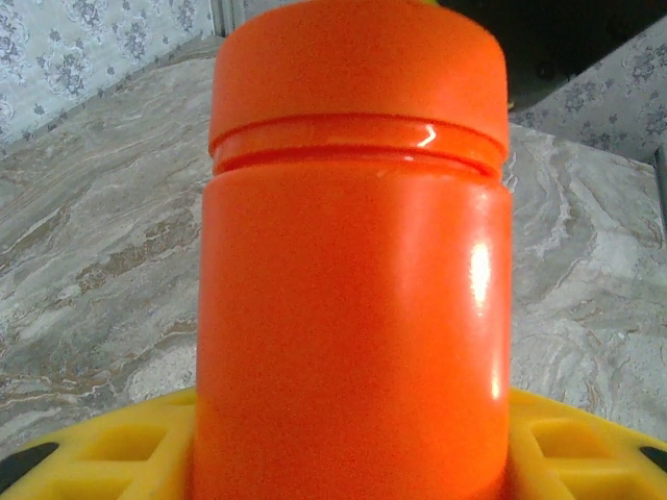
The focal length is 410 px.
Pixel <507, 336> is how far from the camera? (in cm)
6.2

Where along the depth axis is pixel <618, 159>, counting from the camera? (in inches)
21.8

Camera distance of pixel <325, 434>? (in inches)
2.0

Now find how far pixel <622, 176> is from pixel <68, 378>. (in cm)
64.4

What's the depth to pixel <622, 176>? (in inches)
20.8

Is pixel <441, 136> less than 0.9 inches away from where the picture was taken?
No.

